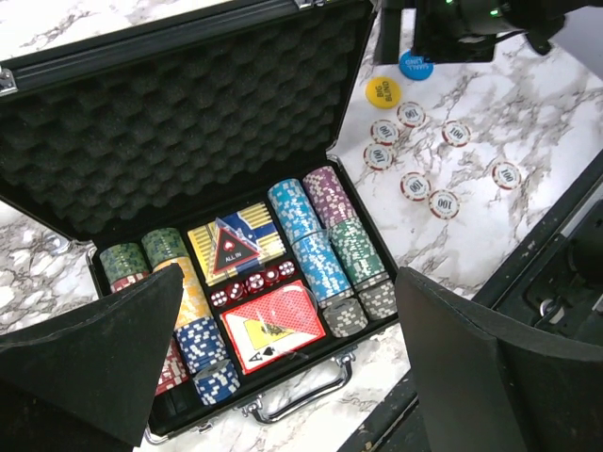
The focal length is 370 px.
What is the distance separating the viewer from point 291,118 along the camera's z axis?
0.358m

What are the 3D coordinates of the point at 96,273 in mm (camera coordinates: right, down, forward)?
(-212, 44, 374)

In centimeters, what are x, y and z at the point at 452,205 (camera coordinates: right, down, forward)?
(19.1, -3.2, 47.3)

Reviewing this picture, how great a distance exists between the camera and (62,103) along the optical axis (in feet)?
0.748

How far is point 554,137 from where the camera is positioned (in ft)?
1.712

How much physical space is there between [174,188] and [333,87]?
18.5 cm

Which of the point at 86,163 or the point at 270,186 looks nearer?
the point at 86,163

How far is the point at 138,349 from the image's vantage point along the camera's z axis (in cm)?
10.8

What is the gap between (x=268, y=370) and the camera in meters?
0.367

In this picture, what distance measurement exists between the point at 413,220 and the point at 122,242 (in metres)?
0.336

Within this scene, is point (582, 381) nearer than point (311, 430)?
Yes

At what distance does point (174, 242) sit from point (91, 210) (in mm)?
82

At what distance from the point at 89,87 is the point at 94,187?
117mm

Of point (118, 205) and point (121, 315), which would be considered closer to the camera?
point (121, 315)

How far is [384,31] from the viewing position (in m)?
0.374

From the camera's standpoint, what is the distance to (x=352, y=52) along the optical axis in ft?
0.991

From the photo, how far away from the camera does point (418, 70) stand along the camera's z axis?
0.529 meters

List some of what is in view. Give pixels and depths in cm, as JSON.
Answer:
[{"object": "red card deck", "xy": [268, 325], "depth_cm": 38.1}]
